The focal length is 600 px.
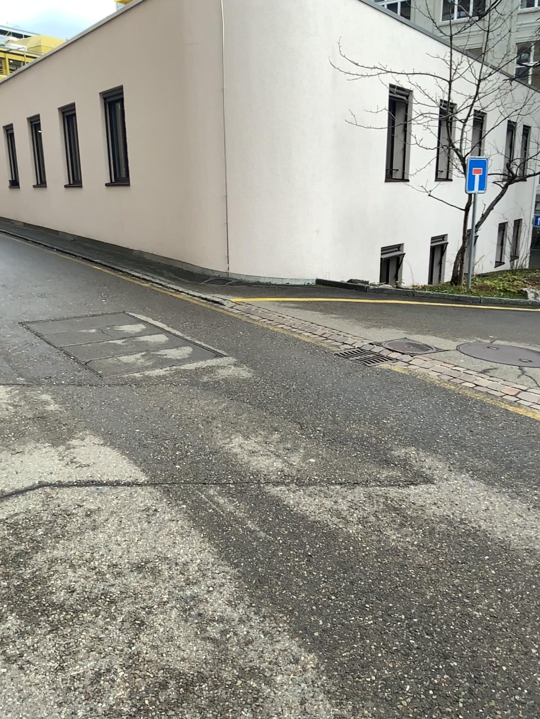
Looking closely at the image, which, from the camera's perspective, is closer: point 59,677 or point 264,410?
point 59,677

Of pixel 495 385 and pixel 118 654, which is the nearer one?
pixel 118 654

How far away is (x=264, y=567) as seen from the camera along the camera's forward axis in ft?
8.11

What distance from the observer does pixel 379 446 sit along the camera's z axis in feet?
12.0

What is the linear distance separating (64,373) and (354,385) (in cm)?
233

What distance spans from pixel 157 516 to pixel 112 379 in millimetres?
2103

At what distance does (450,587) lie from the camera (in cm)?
239

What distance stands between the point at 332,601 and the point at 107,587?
87 cm

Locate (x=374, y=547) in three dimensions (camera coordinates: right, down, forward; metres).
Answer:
(0.46, 0.86, 2.63)

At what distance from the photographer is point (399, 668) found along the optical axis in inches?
78.1

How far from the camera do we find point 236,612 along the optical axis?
2201 millimetres

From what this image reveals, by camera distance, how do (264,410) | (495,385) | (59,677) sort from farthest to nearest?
(495,385) > (264,410) > (59,677)

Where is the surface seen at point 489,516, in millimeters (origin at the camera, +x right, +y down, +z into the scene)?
(1071, 803, 2908)

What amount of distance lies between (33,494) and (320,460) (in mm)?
1544

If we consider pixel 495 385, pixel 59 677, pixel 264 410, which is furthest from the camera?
pixel 495 385

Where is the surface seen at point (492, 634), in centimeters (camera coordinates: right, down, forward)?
(80, 102, 214)

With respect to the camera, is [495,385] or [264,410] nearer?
[264,410]

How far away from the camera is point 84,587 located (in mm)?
2305

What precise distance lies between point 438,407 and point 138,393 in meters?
2.21

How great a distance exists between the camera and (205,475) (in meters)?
3.24

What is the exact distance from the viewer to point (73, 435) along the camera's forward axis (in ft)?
12.0

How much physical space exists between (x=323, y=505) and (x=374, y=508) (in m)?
0.25

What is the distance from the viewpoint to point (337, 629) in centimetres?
214
